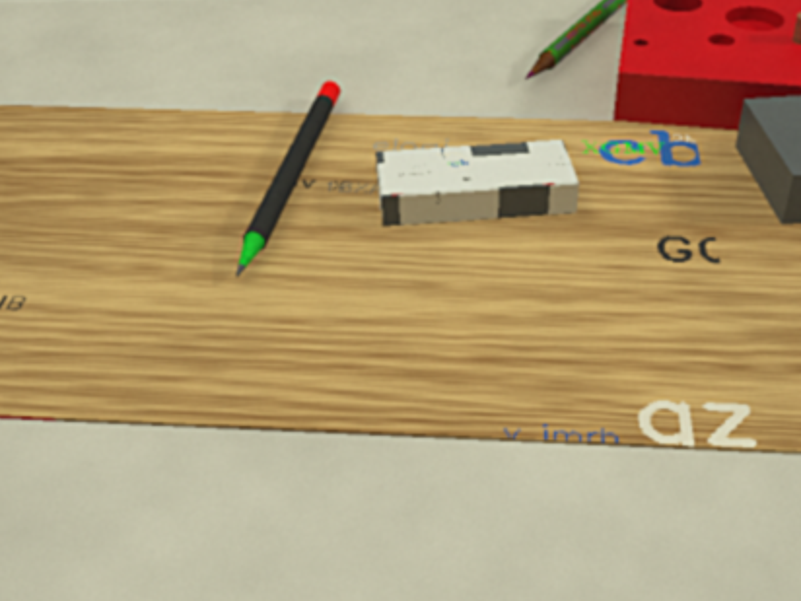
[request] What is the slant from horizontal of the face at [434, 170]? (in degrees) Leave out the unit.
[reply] 0
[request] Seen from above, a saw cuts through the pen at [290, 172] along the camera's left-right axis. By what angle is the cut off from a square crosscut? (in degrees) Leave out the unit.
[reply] 13
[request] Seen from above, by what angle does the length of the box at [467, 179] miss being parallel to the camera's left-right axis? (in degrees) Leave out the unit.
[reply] 4
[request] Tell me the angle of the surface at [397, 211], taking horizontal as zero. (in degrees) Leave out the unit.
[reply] 90
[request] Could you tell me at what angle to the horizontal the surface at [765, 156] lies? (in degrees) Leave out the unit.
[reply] 90
